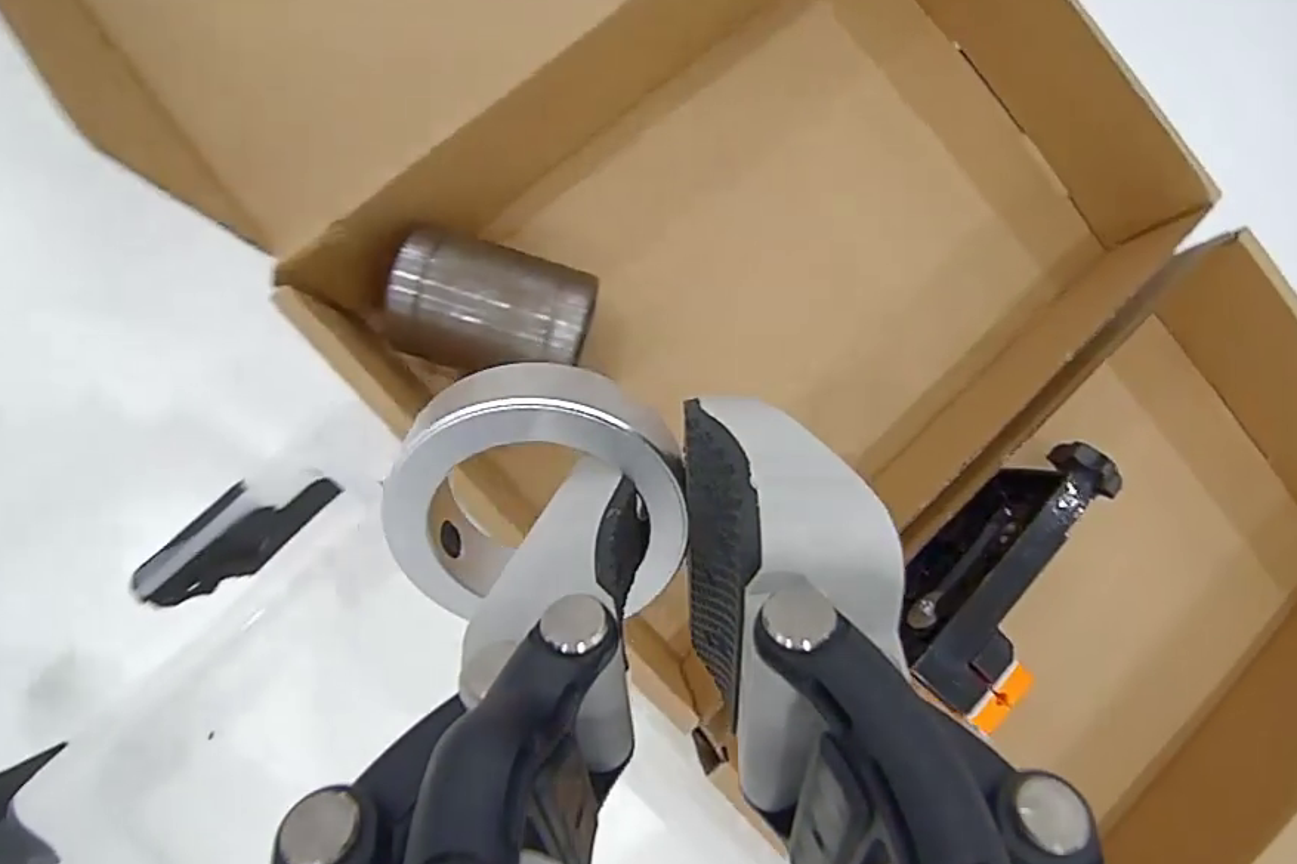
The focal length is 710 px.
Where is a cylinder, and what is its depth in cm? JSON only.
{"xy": [469, 305], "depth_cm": 25.8}
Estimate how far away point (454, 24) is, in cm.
25.8
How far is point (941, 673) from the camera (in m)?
0.271
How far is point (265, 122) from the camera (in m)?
0.248
